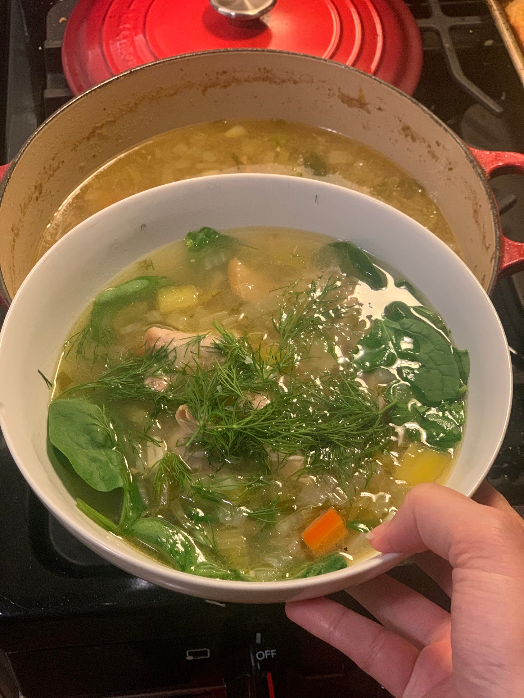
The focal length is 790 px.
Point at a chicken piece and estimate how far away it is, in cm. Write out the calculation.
Pixel: (181, 345)
Opposite edges: (144, 336), (216, 355)
Span in the image = sqrt((216 - 144)^2 + (355 - 336)^2) = 74 px
Real span: about 3.0 cm
Distance from the camera = focal length * real span / span in the image = 790 * 3.0 / 74 = 32.0 cm
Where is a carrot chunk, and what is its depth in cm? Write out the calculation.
Pixel: (324, 532)
Opposite edges: (309, 549), (339, 516)
Span in the image = sqrt((339 - 309)^2 + (549 - 516)^2) = 45 px
Real span: about 1.6 cm
Distance from the camera = focal length * real span / span in the image = 790 * 1.6 / 45 = 28.1 cm
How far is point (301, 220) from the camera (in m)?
0.334
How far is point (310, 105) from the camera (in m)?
0.410
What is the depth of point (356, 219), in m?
0.320
